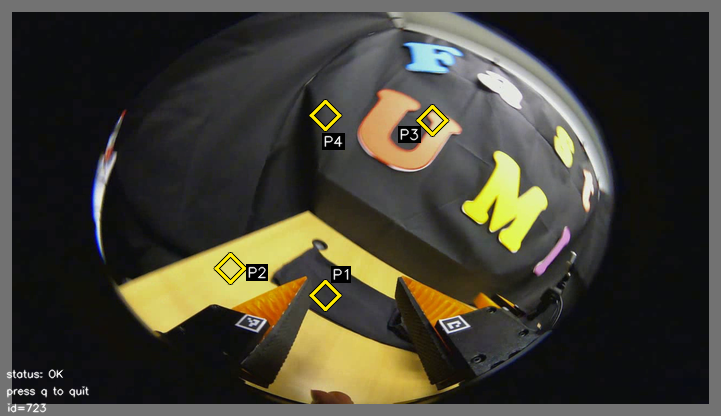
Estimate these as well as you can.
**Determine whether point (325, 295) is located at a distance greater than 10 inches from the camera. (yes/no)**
Yes.

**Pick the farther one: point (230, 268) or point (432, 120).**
Point (432, 120).

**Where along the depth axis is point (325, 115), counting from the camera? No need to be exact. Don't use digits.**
Twenty inches.

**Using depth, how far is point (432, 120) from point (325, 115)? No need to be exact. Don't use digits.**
Fourteen inches.

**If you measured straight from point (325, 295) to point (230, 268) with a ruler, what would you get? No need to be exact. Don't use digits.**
Eight inches.

